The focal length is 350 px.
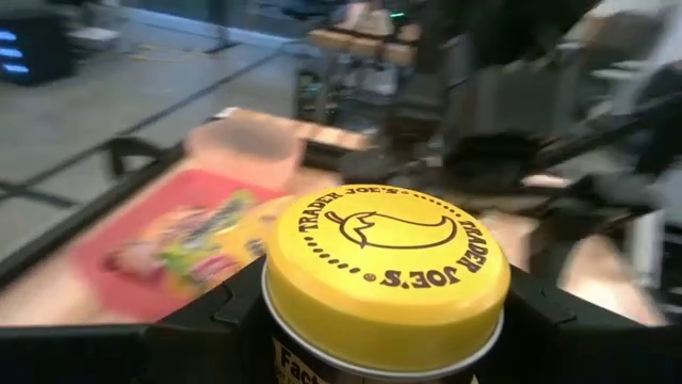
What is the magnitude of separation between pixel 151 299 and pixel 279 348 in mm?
278

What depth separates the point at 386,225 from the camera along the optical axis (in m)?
0.072

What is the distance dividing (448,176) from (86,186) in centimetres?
217.7

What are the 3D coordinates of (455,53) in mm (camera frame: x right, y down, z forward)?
(78, -99, 240)

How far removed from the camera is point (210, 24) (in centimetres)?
458.6

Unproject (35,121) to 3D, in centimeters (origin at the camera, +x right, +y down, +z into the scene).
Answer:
(-208.7, -50.5, 231.8)

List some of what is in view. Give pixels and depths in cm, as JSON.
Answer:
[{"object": "yellow lid", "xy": [386, 261], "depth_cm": 6.2}]

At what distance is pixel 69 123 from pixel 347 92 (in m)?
1.992

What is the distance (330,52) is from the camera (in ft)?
6.065

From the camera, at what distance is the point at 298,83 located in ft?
8.060

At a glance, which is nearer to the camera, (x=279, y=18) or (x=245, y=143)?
(x=245, y=143)

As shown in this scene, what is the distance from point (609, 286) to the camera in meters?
0.468

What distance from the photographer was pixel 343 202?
0.081 meters

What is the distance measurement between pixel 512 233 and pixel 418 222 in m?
0.530

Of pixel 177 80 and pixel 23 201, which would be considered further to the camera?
pixel 177 80

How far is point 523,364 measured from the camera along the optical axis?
6.7 centimetres

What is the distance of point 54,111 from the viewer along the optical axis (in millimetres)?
2464
